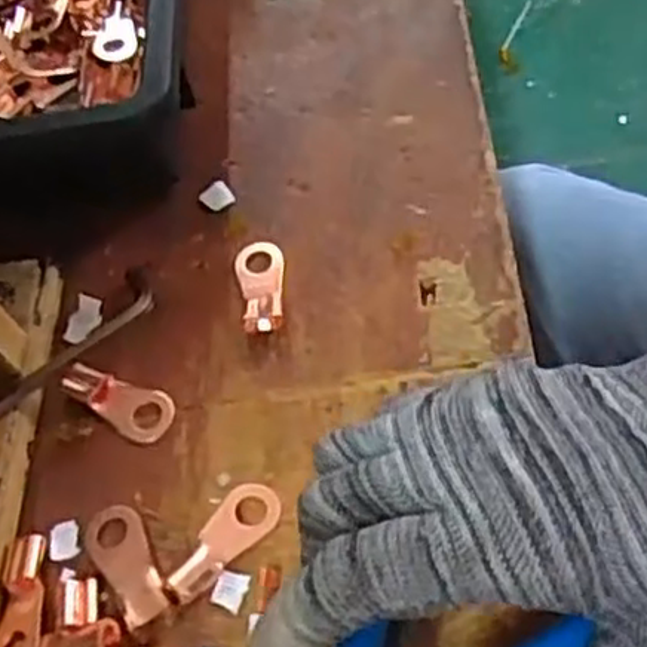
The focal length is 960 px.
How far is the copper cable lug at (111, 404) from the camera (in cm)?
34.0
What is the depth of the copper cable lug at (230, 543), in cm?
30.6
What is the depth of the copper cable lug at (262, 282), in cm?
36.1
